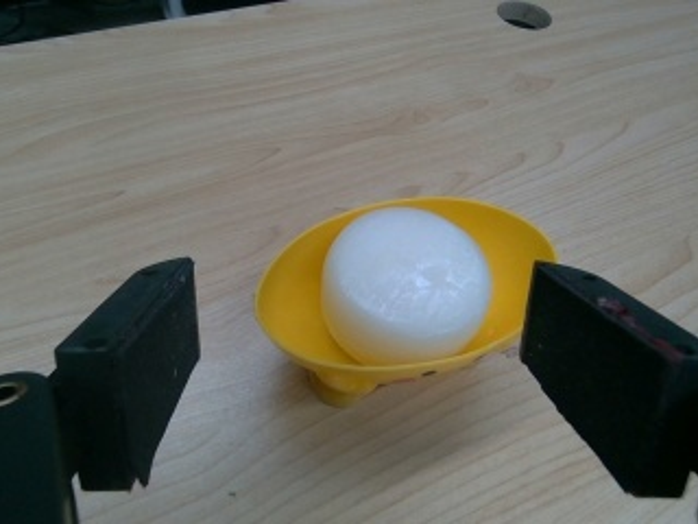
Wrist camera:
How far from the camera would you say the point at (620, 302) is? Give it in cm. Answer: 8.2 cm
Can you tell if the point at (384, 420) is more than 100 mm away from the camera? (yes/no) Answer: Yes
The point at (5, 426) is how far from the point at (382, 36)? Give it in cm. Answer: 40.3 cm
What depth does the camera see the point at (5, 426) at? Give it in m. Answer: 0.054 m
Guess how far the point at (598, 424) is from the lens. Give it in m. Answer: 0.081 m
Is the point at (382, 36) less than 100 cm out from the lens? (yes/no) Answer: Yes
